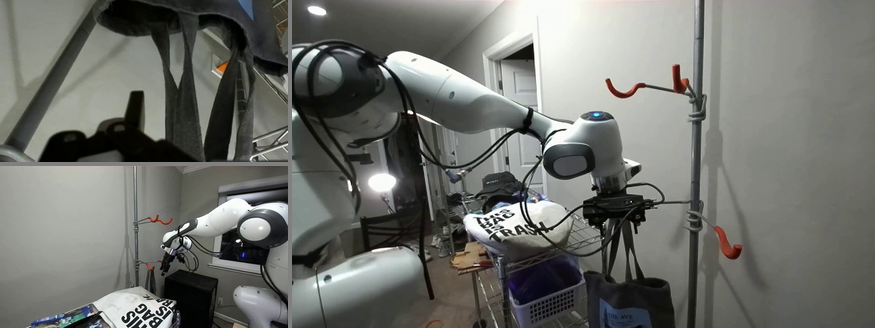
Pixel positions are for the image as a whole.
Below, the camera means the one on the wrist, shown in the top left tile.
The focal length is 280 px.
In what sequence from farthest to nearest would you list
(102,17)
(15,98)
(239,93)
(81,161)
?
(15,98) → (102,17) → (239,93) → (81,161)

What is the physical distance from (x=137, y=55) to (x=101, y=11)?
53.6 centimetres

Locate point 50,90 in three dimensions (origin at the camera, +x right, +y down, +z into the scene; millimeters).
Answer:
(-145, 14, 452)

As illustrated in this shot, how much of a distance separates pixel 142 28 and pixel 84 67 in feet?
1.301

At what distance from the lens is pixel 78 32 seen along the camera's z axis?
1.855 feet

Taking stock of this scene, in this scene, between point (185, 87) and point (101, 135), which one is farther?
point (185, 87)

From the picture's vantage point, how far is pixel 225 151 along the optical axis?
0.800 ft

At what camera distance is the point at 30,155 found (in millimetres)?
536

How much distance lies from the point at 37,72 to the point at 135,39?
0.367m

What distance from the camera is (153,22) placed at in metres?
0.352

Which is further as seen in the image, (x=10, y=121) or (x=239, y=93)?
(x=10, y=121)

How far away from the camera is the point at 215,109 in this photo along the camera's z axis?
0.291 metres

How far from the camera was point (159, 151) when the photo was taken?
9.4cm

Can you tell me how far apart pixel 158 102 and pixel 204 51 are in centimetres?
44.9

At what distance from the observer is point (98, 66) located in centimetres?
75.0

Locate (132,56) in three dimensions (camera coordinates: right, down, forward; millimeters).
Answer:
(-35, -75, 853)

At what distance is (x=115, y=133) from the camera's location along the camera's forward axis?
0.115 metres

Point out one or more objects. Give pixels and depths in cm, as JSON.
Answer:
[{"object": "coat rack", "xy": [49, 89], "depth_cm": 45.1}]
